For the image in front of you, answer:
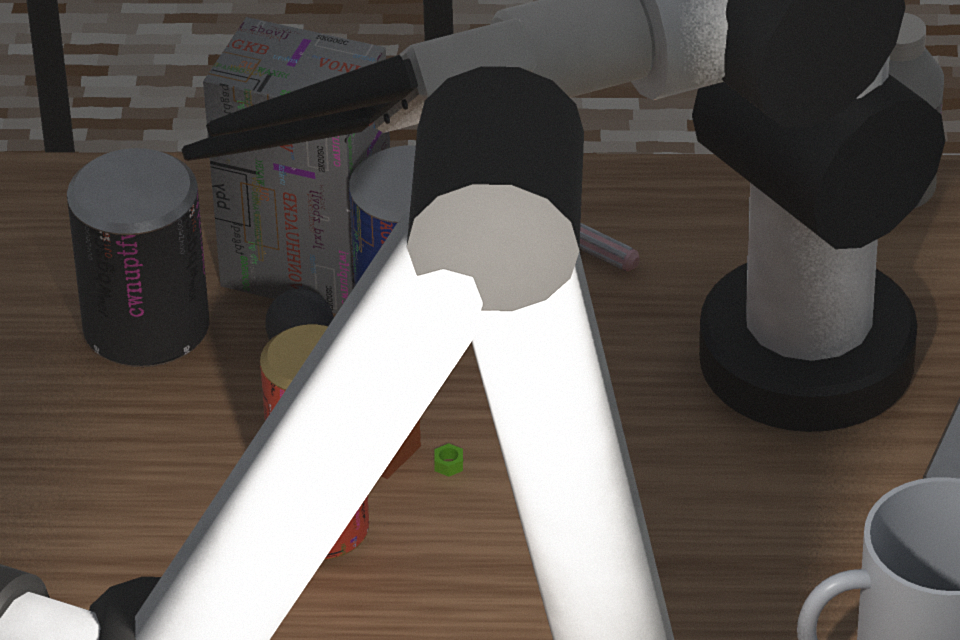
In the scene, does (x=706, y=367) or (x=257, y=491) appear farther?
(x=706, y=367)

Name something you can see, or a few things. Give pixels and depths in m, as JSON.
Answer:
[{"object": "can", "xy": [139, 257], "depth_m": 2.222}]

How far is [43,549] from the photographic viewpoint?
85.67 inches

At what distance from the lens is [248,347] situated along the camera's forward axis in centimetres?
229.5

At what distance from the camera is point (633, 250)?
233.1cm

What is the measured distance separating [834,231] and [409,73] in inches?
14.58

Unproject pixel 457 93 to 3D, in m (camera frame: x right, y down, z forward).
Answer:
(-0.009, -0.094, 1.637)

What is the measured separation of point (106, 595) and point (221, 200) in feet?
2.02

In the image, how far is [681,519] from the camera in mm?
2183

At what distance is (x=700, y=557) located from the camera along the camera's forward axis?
7.092 ft

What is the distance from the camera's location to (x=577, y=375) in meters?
1.68

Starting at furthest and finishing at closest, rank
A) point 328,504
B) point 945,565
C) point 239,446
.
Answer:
point 239,446 > point 945,565 > point 328,504

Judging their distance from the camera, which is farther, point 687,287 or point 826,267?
point 687,287

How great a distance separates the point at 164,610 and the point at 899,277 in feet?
2.56

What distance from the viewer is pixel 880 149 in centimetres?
211.5

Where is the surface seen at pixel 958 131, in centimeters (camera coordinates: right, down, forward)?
(45.6, -18.0, 376.2)

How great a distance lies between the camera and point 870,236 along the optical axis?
215.4cm

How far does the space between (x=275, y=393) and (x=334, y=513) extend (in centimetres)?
43.9
